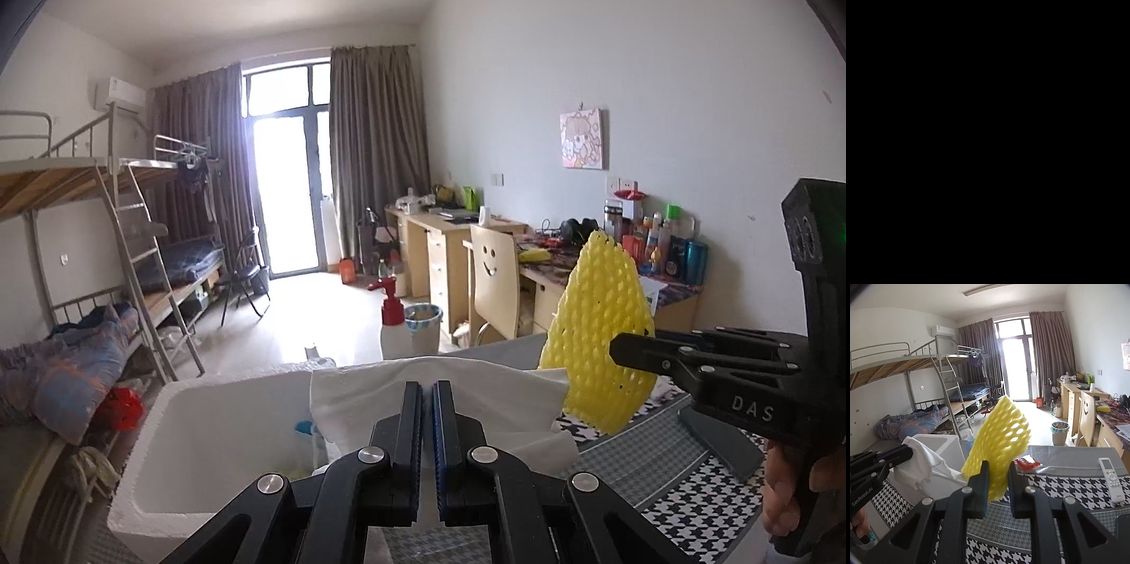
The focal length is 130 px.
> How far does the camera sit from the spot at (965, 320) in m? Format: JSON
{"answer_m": 3.27}
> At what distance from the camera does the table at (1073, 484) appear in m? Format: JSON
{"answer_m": 0.29}
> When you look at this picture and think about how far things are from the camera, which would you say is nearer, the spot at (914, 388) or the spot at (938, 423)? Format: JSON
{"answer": "spot at (938, 423)"}
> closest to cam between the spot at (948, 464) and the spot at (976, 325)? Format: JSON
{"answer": "spot at (948, 464)"}
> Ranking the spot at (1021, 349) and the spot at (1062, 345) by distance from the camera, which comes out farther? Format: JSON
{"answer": "spot at (1021, 349)"}
